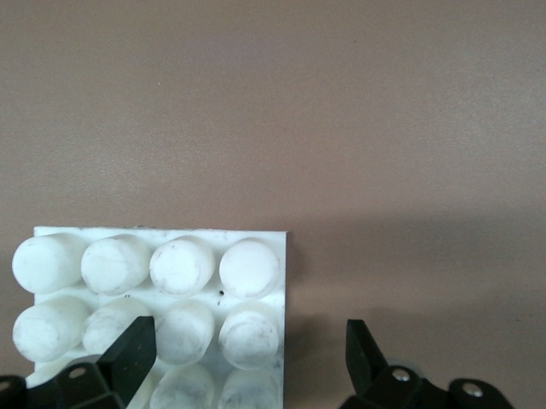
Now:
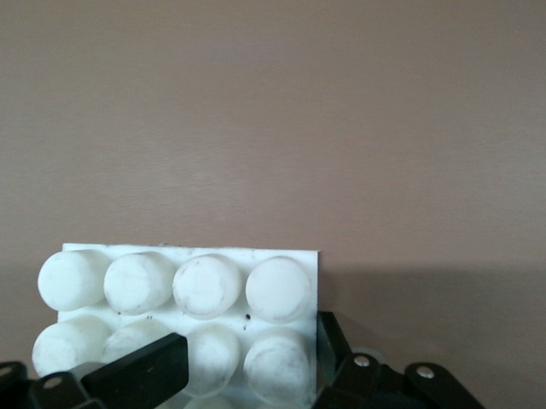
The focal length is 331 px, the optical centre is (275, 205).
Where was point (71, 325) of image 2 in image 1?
moved
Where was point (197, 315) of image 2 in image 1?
moved
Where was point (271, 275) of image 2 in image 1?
moved
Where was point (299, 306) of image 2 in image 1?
moved
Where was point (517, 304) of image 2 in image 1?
out of view
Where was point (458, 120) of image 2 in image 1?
out of view
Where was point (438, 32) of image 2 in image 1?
out of view
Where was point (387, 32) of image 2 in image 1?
out of view
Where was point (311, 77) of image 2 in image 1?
out of view
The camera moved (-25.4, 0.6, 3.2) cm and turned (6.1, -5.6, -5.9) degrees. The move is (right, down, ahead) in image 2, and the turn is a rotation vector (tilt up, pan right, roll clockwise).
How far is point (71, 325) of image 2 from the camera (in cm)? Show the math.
Match in image 1: it moved, so can't triangulate
Depth ≈ 15.0 cm
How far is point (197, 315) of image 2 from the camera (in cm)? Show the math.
Match in image 1: it moved, so can't triangulate
Depth ≈ 13.7 cm
